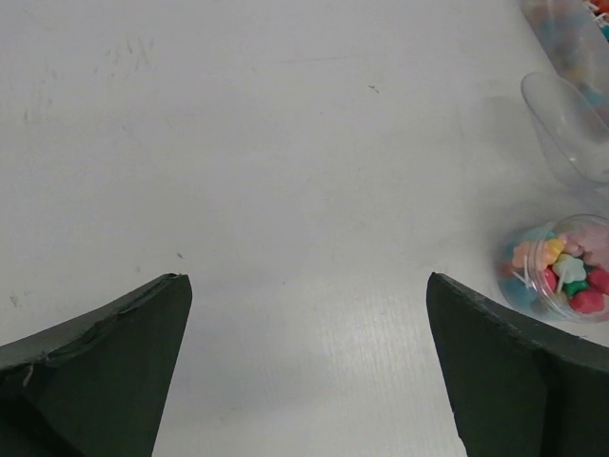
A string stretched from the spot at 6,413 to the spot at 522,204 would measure 0.404 m.
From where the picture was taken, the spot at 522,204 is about 0.378 m away.
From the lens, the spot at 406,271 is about 0.357 m away.
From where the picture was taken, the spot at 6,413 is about 0.062 m away.
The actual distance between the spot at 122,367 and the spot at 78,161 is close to 0.326 m.
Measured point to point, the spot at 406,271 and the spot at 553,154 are 0.189 m apart.
